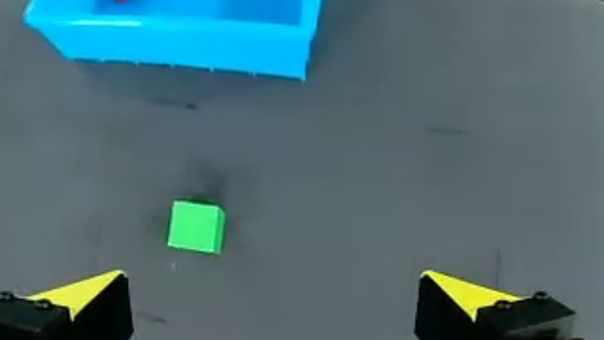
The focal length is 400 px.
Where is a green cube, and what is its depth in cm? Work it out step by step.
Position in the image: (197, 229)
Endpoints: (168, 223), (224, 231)
Apparent span = √((224 - 168)² + (231 - 223)²) = 57 px
Physical span ≈ 3.6 cm
Distance = focal length · physical span / apparent span = 400 · 3.6 / 57 = 25.3 cm
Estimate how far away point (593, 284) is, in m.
0.237
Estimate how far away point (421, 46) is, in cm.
30.7
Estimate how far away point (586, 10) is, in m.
0.318
